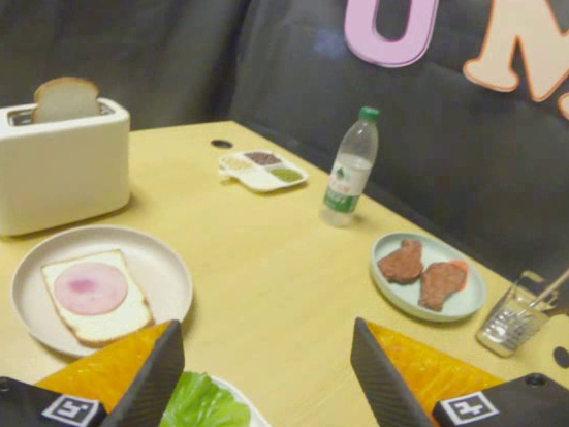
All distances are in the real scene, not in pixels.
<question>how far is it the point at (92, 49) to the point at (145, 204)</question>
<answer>~0.606 meters</answer>
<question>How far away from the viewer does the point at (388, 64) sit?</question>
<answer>~0.688 meters</answer>
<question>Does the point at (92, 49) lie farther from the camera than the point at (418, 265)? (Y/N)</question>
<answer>Y</answer>
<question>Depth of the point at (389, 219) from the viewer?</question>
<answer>~0.666 meters</answer>
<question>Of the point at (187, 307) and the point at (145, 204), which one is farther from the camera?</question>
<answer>the point at (145, 204)</answer>
